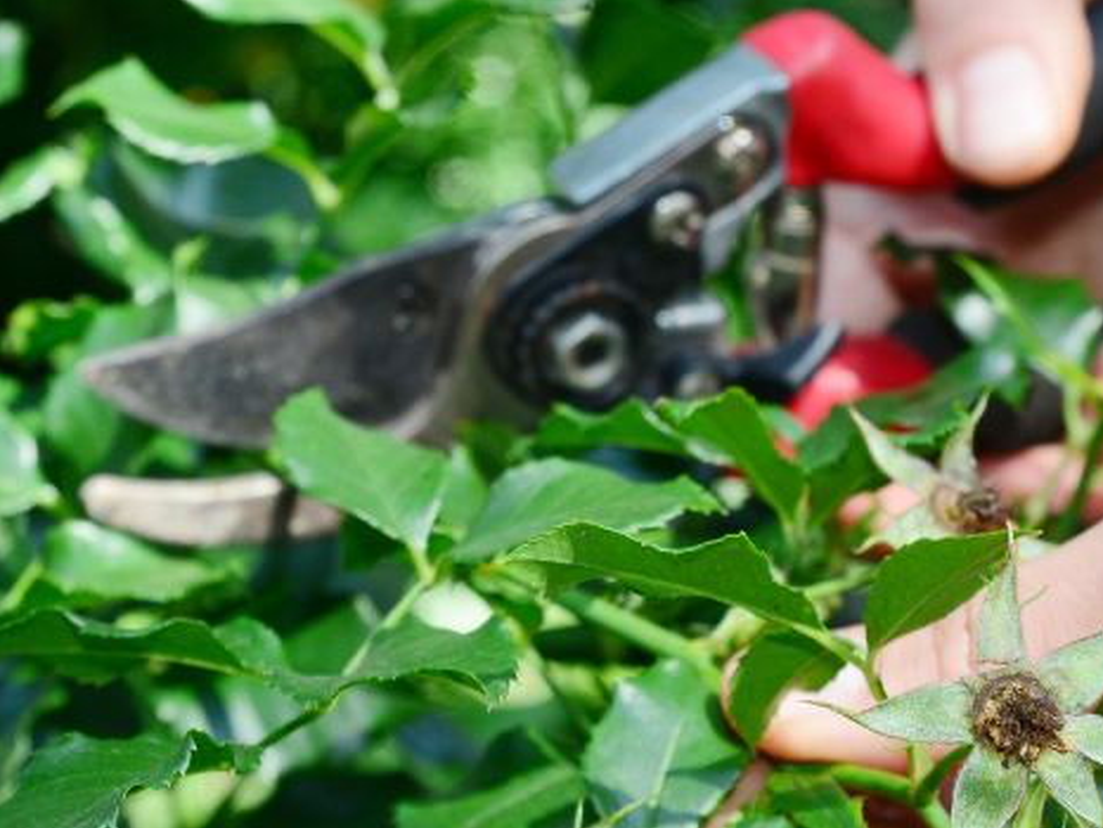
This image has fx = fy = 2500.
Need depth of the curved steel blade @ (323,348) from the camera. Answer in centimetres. 34.6 centimetres
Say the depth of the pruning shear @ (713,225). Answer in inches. 14.6 inches
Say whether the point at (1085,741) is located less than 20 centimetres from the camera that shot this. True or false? False
